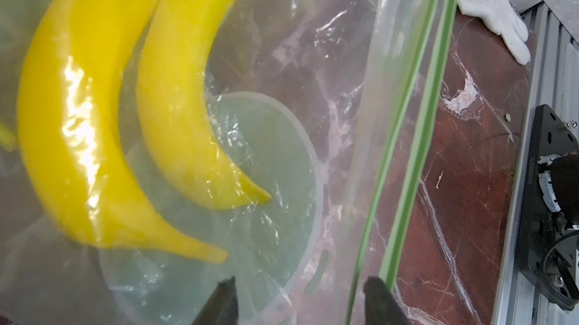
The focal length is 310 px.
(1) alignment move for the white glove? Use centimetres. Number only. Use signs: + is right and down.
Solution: [22, -4]
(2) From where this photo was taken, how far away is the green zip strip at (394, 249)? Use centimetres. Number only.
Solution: 22
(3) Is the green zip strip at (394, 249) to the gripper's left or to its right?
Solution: right
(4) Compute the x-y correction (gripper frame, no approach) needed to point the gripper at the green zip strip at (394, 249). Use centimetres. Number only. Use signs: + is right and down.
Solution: [6, 9]
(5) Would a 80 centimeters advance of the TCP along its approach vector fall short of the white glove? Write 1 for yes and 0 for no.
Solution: 0
